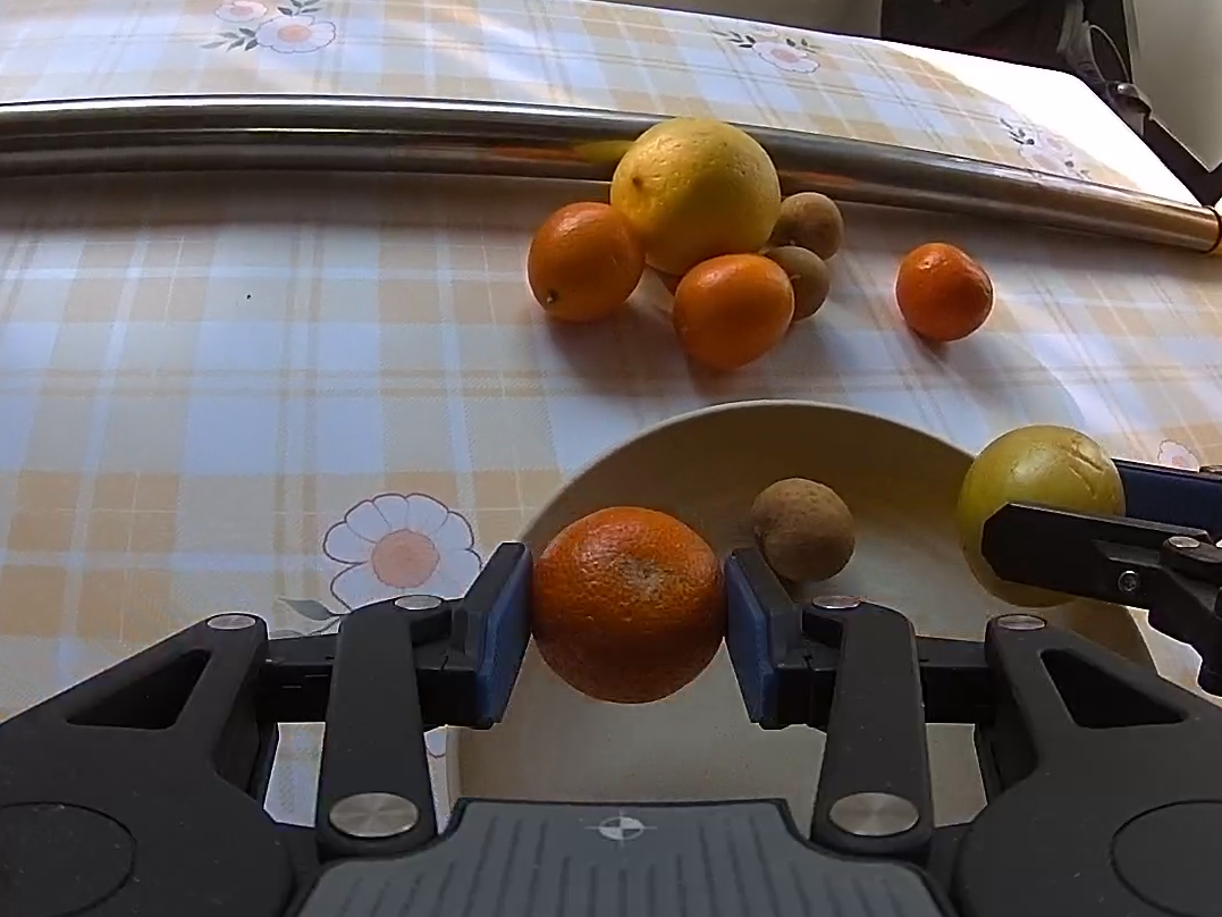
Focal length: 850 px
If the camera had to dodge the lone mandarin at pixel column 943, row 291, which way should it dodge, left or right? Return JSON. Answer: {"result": "left"}
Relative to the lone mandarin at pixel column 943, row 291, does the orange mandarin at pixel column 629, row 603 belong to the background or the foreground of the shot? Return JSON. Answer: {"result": "the foreground"}
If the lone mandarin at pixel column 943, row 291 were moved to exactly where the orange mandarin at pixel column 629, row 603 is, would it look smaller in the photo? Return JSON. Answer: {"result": "no"}
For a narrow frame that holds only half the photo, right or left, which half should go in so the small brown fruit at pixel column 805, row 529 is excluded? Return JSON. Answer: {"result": "left"}
